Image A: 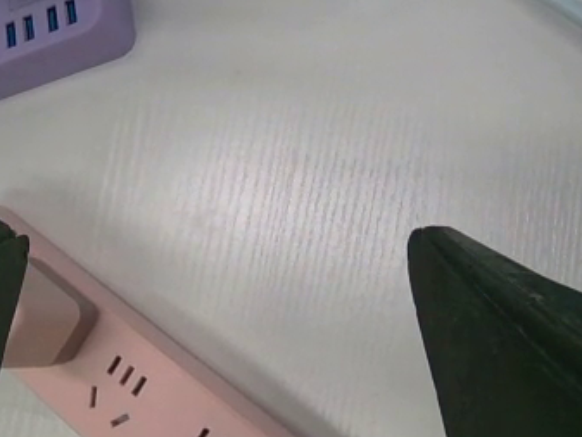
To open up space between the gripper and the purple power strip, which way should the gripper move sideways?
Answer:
right
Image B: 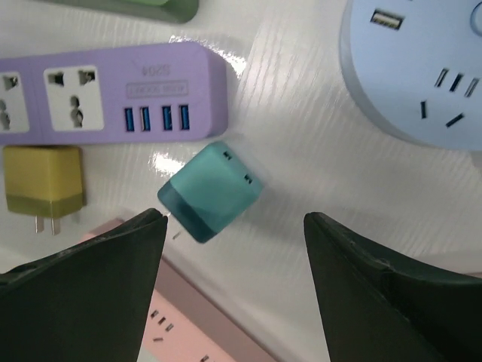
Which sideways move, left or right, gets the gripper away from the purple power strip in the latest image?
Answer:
right
